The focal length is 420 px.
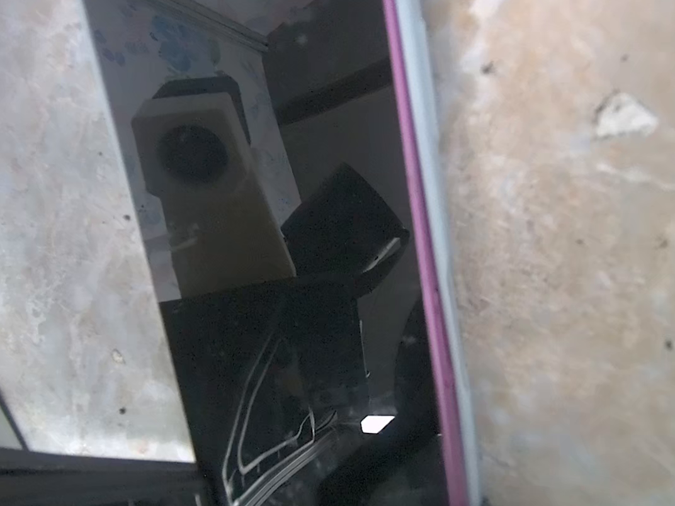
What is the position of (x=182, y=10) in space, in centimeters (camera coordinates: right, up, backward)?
(-3.4, 5.1, -10.7)

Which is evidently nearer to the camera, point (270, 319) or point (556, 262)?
point (556, 262)

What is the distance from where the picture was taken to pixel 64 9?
4.93 inches

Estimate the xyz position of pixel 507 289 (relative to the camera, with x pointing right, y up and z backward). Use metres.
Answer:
(0.033, -0.007, -0.078)

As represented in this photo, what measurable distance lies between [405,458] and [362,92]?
0.249 ft

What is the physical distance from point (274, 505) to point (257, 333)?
1.78 inches

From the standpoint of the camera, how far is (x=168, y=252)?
0.123 m

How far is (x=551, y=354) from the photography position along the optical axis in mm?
76

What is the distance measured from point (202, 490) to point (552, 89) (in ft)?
0.388

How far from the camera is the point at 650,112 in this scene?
62 millimetres

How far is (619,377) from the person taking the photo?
0.070 m

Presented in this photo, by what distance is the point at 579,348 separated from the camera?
7.3 centimetres

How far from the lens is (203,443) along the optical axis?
124 millimetres

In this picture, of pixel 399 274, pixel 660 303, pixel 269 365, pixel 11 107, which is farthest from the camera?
pixel 11 107

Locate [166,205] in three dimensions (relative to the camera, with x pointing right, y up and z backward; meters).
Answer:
(-0.044, 0.011, -0.120)

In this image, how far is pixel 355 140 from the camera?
0.091 metres

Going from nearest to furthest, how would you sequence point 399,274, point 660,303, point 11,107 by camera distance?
1. point 660,303
2. point 399,274
3. point 11,107

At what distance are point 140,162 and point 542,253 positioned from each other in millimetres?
103

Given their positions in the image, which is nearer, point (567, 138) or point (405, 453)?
point (567, 138)

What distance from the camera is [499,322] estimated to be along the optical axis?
8.0cm

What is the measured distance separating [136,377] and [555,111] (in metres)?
0.141

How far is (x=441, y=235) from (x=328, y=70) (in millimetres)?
39

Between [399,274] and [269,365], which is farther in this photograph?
[269,365]
